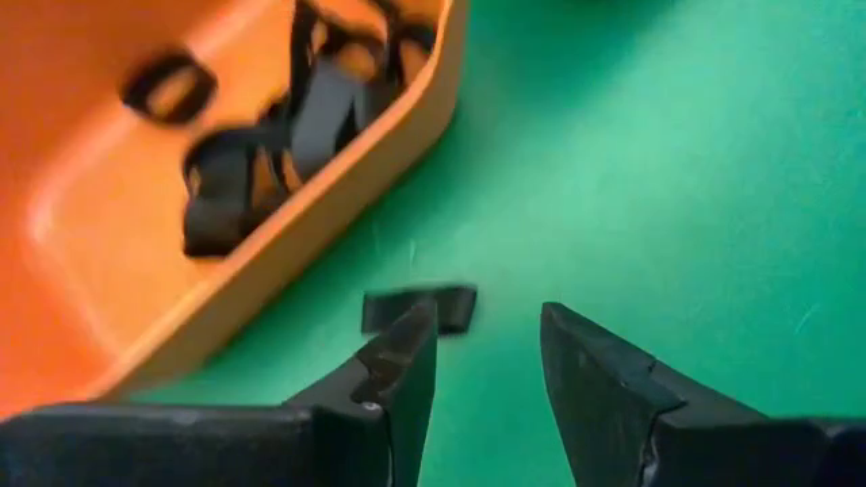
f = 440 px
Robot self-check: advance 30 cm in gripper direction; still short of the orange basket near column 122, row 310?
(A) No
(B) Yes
A
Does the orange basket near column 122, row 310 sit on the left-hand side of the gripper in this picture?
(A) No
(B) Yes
B
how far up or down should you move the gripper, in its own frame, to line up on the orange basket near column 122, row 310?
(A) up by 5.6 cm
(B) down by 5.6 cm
B
